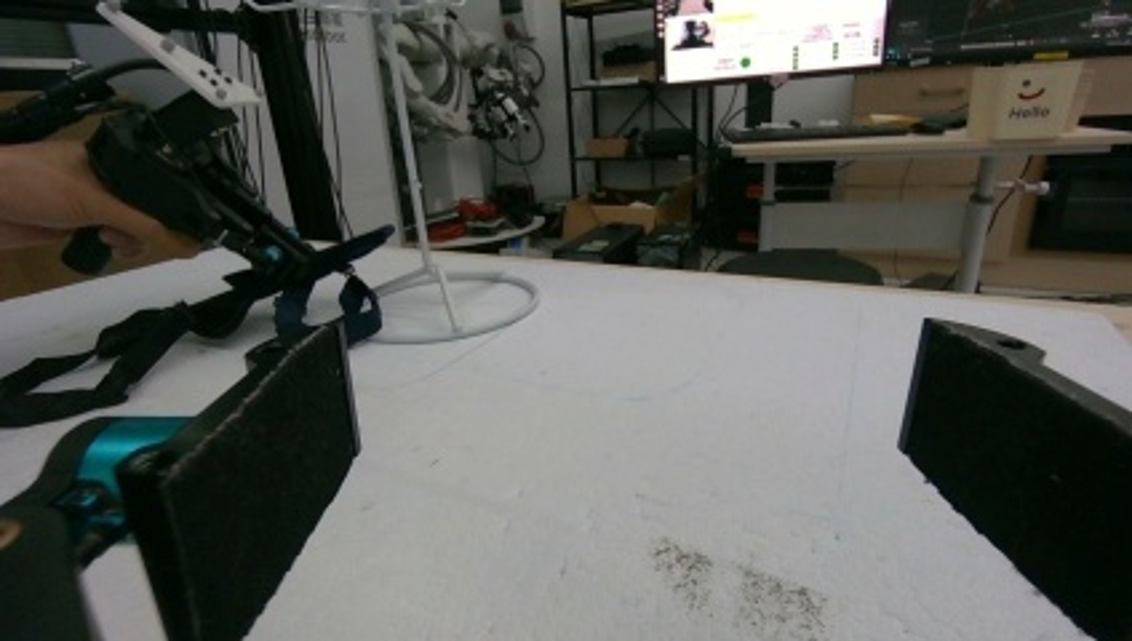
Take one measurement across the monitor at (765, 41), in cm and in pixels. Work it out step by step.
Real size ≈ 59.1 cm
Edge pixels: (658, 41), (882, 41)
Size in pixels = 882 - 658 = 224 px
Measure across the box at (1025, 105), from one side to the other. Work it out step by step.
Real size ≈ 14.0 cm
Edge pixels: (1025, 65), (1025, 137)
Size in pixels = 137 - 65 = 72 px
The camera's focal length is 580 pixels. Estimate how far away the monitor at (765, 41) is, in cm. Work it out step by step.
Distance = focal length · real size / size in pixels = 580 · 59.1 / 224 = 153.0 cm
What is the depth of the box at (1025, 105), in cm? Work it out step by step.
Distance = focal length · real size / size in pixels = 580 · 14.0 / 72 = 112.8 cm
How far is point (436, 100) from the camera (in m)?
2.79
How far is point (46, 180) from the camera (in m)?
0.32
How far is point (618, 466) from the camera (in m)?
0.23
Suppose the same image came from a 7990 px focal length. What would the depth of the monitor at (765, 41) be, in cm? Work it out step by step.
Distance = focal length · real size / size in pixels = 7990 · 59.1 / 224 = 2108.1 cm
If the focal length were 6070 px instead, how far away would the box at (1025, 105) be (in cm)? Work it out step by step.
Distance = focal length · real size / size in pixels = 6070 · 14.0 / 72 = 1180.3 cm
